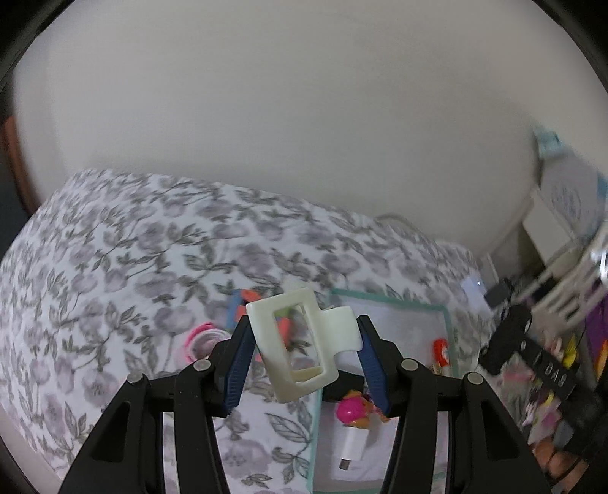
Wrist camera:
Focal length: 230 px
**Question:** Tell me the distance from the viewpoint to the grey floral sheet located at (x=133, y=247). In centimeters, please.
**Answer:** 34.1

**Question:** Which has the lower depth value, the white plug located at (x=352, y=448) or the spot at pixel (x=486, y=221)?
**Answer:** white plug located at (x=352, y=448)

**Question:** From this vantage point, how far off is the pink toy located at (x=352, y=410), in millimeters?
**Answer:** 211

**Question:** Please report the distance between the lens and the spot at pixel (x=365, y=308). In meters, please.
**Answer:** 0.361

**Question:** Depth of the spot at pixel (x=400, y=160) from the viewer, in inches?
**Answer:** 17.3

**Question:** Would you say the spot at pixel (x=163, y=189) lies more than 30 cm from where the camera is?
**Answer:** yes

